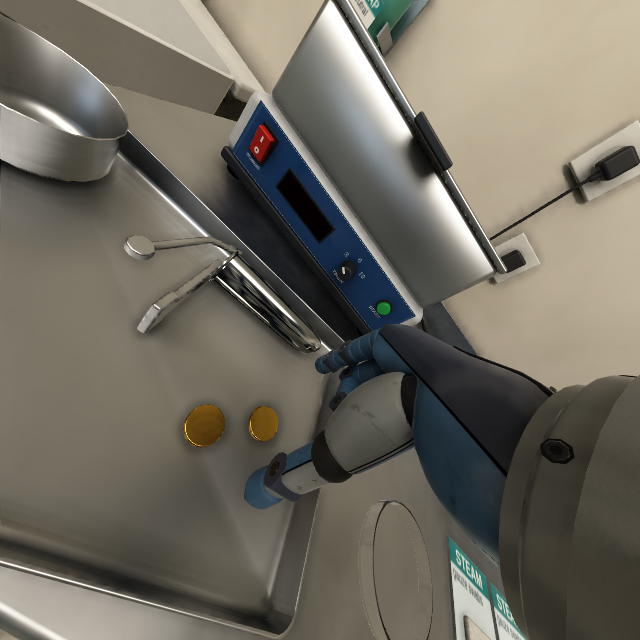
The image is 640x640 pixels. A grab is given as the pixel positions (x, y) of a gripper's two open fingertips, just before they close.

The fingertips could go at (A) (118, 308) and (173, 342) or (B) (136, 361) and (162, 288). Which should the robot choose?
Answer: A

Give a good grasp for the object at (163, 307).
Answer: [[113, 343], [182, 306]]

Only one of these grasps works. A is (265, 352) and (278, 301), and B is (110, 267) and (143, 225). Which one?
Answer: A

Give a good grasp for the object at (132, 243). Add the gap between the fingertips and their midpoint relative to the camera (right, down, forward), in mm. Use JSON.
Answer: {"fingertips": [[215, 312], [224, 252]], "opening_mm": 64, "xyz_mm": [-82, -33, 190]}

